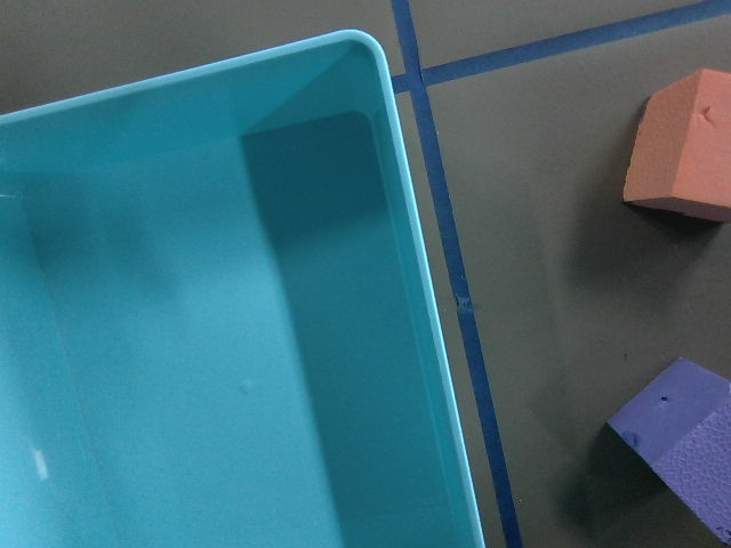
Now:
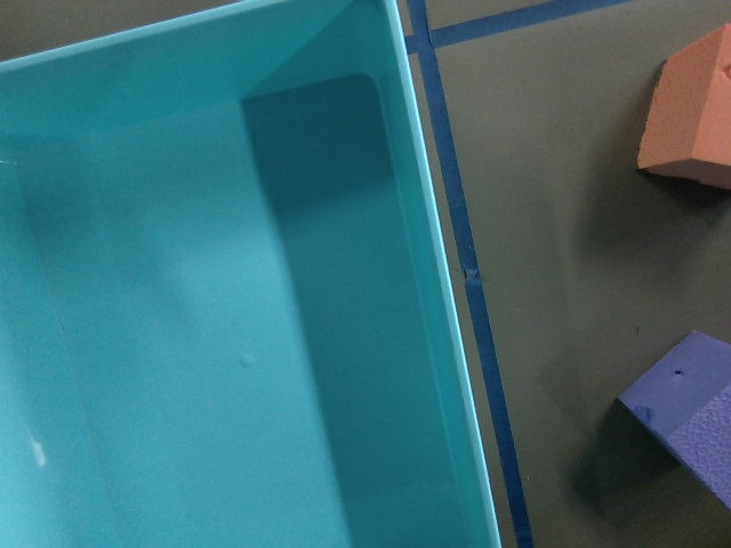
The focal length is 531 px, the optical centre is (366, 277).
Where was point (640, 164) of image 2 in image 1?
[625, 197]
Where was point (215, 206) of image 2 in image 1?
[215, 237]
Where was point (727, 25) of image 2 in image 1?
[703, 70]
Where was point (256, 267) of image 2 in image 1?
[254, 296]
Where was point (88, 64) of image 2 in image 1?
[93, 112]
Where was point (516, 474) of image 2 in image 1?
[508, 497]
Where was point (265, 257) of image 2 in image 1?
[263, 286]
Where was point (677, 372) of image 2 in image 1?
[664, 399]
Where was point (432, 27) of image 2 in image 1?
[424, 66]
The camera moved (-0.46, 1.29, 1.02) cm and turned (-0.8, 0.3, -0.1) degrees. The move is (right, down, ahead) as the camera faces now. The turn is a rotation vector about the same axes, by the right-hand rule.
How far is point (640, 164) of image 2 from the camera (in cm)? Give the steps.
Same point in image 1: (625, 197)
Lens distortion: small
Corrected for the turn = (625, 197) rotated by (0.8, -0.3, 0.1) degrees = (622, 190)
Parallax in y = 190 - 164 = 26 px
Pixels from centre = 190 - 277 = -87 px
Depth = (focal length × move down - pixels from centre × move ahead) / parallax = (531 × 1.29 - (-87) × 1.02) / 26 = (684.99 - (-88.74)) / 26 = 773.73 / 26 = 29.8 cm
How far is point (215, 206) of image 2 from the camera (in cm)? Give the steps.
Same point in image 1: (215, 237)
Lens distortion: small
Corrected for the turn = (215, 237) rotated by (0.8, -0.3, 0.1) degrees = (212, 229)
Parallax in y = 229 - 206 = 23 px
Pixels from centre = 229 - 277 = -48 px
Depth = (focal length × move down - pixels from centre × move ahead) / parallax = (531 × 1.29 - (-48) × 1.02) / 23 = (684.99 - (-48.96)) / 23 = 733.95 / 23 = 31.9 cm
